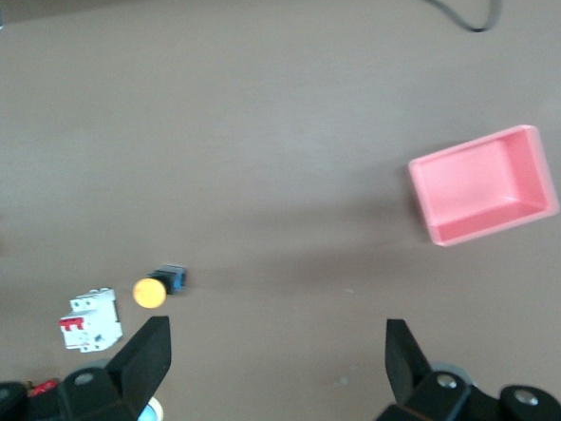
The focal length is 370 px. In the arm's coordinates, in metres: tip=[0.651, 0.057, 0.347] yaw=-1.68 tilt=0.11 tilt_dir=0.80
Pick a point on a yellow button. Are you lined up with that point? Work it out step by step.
Yellow button: at (148, 290)
Spot straight below the gripper: (318, 224)
Error right in the image ~ -0.206 m
Error up in the image ~ -0.071 m
Image right, in the arm's axes = (cos(yaw), sin(yaw)) = (cos(-1.68), sin(-1.68)) = (-0.109, -0.994)
Image up, in the arm's axes = (-sin(yaw), cos(yaw)) = (0.994, -0.109)
Move = error right * image right + error up * image up = -0.206 * (-0.109, -0.994) + (-0.071) * (0.994, -0.109) = (-0.048, 0.213) m
Target = tip + move = (0.651, 0.057) + (-0.048, 0.213) = (0.603, 0.270) m
Length of the move = sqrt((-0.048)**2 + 0.213**2) = 0.218 m
Lined up (within 0.02 m)? 0.218 >= 0.02, so no
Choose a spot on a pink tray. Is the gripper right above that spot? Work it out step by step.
Pink tray: at (486, 185)
Spot straight below the gripper: (318, 224)
Error right in the image ~ 0.230 m
Error up in the image ~ 0.053 m
Image right, in the arm's axes = (cos(yaw), sin(yaw)) = (cos(-1.68), sin(-1.68)) = (-0.109, -0.994)
Image up, in the arm's axes = (-sin(yaw), cos(yaw)) = (0.994, -0.109)
Move = error right * image right + error up * image up = 0.230 * (-0.109, -0.994) + 0.053 * (0.994, -0.109) = (0.028, -0.234) m
Target = tip + move = (0.651, 0.057) + (0.028, -0.234) = (0.679, -0.177) m
Length of the move = sqrt(0.028**2 + (-0.234)**2) = 0.236 m
Lined up (within 0.02 m)? 0.236 >= 0.02, so no
